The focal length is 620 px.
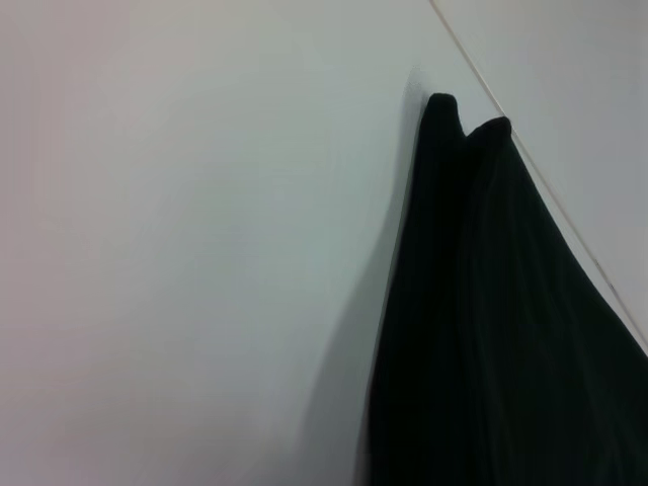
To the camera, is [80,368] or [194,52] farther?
[194,52]

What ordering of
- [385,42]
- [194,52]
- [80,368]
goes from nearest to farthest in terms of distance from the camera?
[80,368], [194,52], [385,42]

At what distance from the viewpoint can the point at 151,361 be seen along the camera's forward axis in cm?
14.4

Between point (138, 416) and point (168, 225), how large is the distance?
0.047 meters

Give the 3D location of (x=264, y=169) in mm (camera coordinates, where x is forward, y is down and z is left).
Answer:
(187, -23, 16)

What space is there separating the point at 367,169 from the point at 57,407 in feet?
0.455

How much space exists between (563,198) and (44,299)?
342 millimetres

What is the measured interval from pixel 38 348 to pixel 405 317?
13.0 centimetres

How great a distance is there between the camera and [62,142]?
0.138m

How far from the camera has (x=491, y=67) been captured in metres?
0.342

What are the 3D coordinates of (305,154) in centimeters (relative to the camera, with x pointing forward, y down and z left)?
(20.3, -3.0, 0.4)

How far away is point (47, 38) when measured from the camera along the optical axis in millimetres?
140

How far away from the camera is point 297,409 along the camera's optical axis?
17.7cm

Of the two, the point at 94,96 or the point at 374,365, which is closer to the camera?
the point at 94,96

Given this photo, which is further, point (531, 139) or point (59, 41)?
point (531, 139)

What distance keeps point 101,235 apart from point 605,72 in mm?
528

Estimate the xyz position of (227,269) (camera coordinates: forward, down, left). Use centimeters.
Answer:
(16.8, 0.6, 2.4)

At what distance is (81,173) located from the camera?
0.140 m

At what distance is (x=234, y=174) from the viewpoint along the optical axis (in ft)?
0.581

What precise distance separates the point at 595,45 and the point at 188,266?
0.503 meters

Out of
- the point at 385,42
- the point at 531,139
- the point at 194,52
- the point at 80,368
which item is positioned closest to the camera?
the point at 80,368

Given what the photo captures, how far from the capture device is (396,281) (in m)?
0.227

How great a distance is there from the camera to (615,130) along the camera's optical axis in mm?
532
